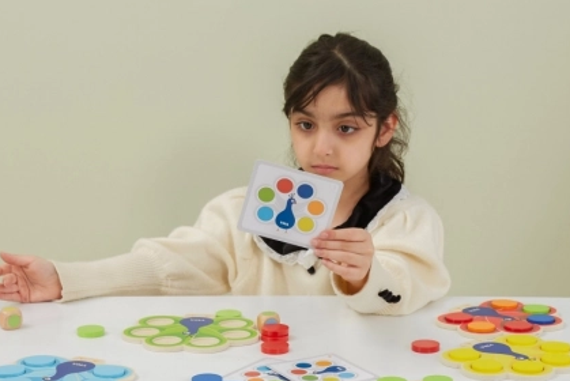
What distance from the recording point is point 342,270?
142cm

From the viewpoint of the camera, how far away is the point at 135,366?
1246mm

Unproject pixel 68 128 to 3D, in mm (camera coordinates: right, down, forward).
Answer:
(-470, -135, 2190)

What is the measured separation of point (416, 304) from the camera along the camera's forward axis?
153 centimetres

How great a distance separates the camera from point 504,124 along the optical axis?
219cm

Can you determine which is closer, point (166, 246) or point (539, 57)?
point (166, 246)

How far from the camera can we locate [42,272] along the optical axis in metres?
1.57

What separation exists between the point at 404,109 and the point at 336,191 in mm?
726

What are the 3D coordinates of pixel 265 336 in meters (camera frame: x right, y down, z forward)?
(-0.03, 0.19, 1.33)

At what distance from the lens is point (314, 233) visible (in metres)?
1.43

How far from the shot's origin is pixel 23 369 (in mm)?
1204

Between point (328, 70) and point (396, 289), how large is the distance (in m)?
0.45

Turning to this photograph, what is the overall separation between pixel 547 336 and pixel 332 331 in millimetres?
294

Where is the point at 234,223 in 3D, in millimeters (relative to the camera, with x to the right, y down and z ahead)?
(-93, 62, 1874)

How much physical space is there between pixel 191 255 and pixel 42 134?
22.5 inches

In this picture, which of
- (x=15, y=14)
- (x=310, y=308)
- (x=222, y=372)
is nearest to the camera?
(x=222, y=372)

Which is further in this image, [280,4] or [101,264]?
[280,4]

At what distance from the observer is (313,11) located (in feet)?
7.10

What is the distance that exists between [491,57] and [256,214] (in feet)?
3.02

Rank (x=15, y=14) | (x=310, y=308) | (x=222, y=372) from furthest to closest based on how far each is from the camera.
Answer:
(x=15, y=14), (x=310, y=308), (x=222, y=372)

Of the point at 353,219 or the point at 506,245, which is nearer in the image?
the point at 353,219

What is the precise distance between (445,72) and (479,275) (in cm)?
46

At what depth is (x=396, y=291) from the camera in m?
1.48
